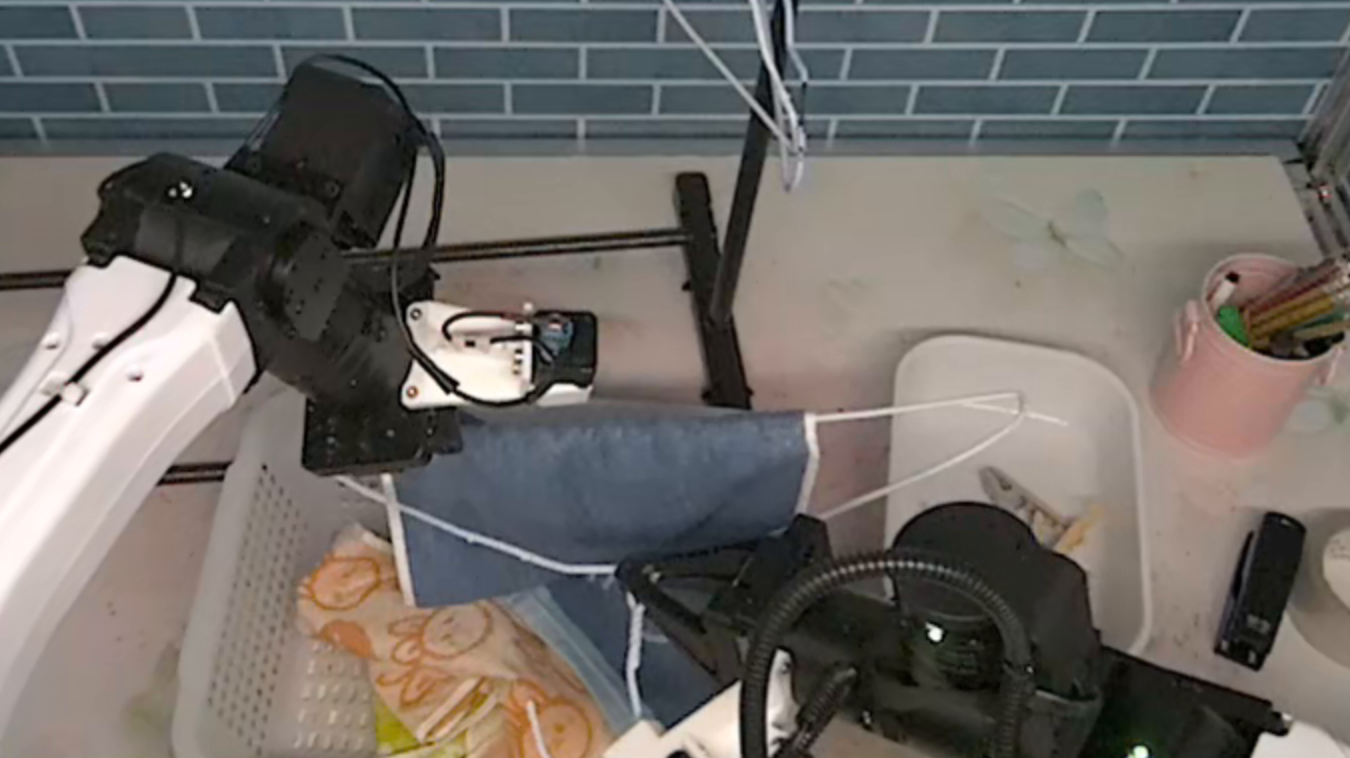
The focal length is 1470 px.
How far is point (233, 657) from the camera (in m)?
0.866
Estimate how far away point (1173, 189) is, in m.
1.223
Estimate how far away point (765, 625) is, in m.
0.627
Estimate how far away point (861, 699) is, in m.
0.625
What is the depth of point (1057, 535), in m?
0.993
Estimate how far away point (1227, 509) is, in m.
1.026
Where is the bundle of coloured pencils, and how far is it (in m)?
(1321, 299), 0.940 m
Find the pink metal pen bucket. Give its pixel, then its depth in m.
(1233, 399), 1.018 m
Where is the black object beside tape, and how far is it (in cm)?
(1269, 553), 96.8 cm
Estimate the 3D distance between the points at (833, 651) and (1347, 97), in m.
0.848
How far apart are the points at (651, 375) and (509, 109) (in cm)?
29.0
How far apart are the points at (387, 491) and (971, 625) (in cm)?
38.6
